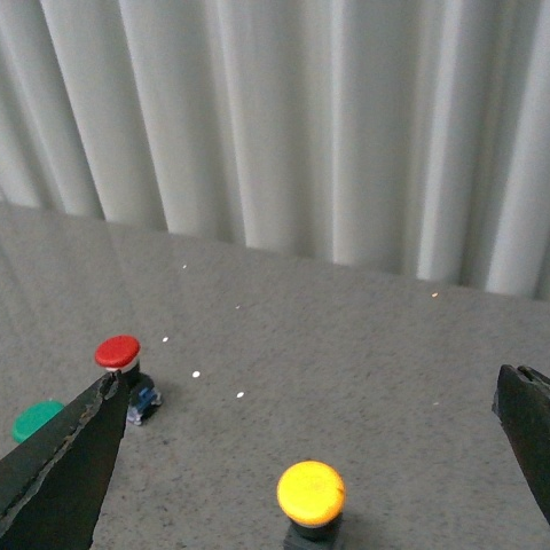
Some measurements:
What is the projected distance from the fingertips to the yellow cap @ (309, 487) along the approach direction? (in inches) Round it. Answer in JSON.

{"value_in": 4}

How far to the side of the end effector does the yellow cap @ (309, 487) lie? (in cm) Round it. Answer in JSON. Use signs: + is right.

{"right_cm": 2}

